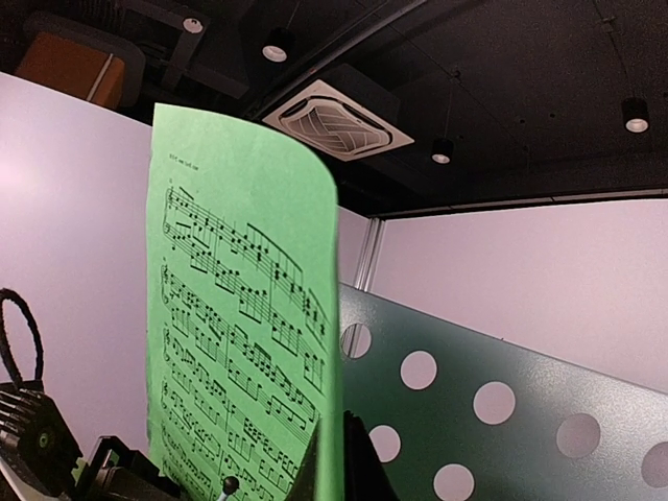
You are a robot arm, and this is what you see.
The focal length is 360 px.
I want to know how far the surface at (402, 23) is from the surface at (550, 98).
Options: 1.5 m | 1.1 m
1.5 m
Of the surface at (550, 98) and the surface at (601, 67), which one is farther from the camera?
Options: the surface at (601, 67) | the surface at (550, 98)
the surface at (550, 98)
how far is it the surface at (511, 24) to the surface at (78, 247)
Options: 2.9 m | 4.2 m | 6.0 m | 2.0 m
2.9 m
